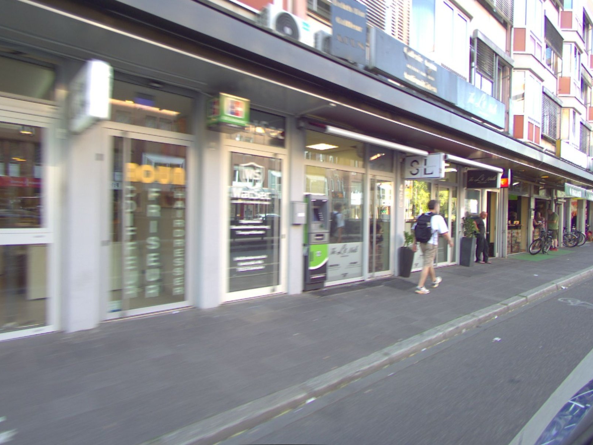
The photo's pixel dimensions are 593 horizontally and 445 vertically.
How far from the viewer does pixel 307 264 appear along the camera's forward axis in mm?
6580

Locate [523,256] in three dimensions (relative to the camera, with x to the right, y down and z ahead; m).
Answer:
(7.83, 1.14, 13.01)

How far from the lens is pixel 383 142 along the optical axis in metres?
6.90

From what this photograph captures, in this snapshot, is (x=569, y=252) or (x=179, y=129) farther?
(x=569, y=252)

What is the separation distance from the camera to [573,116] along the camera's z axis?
58.7 ft

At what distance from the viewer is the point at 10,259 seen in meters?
5.71

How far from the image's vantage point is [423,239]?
7.10 m

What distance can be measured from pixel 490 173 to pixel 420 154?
330 centimetres

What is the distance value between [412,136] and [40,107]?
6.93 meters

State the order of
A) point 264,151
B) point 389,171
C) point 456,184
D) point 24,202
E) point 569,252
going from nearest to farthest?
point 24,202
point 264,151
point 389,171
point 456,184
point 569,252

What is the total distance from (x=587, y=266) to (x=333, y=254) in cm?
890

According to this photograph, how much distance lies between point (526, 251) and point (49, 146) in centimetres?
1617

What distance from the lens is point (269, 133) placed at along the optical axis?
6.02 metres

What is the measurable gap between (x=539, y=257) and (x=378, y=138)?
9.58m

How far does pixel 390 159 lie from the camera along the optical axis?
8.73 meters

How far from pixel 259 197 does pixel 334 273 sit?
2266mm

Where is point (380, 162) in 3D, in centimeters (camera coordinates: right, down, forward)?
(191, -132, 845)

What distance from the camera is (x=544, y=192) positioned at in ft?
59.0

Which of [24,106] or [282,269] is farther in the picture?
[282,269]

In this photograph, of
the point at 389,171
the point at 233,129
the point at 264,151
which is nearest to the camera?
the point at 233,129

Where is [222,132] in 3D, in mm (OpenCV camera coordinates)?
(-1079, -1262, 5337)

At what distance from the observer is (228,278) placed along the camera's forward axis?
8.21 metres

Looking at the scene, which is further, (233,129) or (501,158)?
(501,158)
